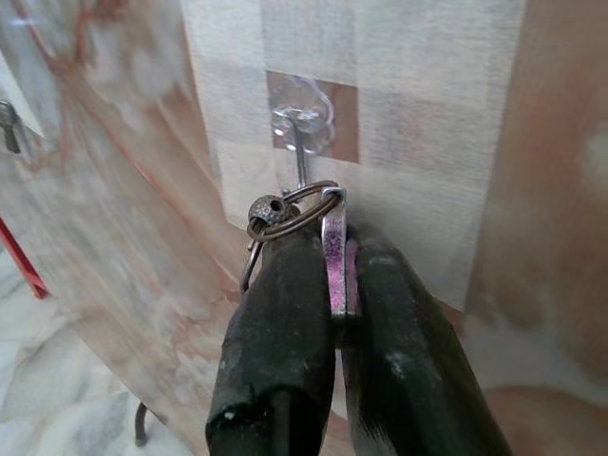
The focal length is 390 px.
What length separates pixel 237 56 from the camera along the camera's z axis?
11.5 cm

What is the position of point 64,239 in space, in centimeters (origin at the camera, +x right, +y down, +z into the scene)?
(-26.6, 1.9, 42.3)

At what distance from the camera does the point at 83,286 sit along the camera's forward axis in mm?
497

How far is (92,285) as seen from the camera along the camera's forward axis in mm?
453

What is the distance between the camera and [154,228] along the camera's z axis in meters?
0.23

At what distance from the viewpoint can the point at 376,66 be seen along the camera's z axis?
89 millimetres

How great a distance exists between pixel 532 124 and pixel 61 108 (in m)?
0.25

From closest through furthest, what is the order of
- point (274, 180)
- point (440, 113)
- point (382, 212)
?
point (440, 113), point (382, 212), point (274, 180)

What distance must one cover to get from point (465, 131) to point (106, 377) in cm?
119.5

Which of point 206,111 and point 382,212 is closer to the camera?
point 382,212

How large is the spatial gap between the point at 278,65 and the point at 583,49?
0.07 metres

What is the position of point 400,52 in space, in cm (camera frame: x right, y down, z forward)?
(2.2, -3.8, 8.4)

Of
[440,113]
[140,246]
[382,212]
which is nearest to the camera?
[440,113]

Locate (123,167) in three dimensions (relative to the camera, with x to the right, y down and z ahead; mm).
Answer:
(-102, -32, 216)

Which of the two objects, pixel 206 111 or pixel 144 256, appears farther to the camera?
pixel 144 256

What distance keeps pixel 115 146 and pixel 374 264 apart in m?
0.18

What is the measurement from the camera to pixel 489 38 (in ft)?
0.24

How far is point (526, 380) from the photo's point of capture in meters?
0.11

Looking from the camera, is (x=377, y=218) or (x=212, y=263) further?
(x=212, y=263)

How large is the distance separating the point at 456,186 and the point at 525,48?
0.03 m

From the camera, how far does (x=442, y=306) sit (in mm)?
114

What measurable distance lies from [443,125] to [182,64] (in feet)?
0.31

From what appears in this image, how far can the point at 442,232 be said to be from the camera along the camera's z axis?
0.330 feet
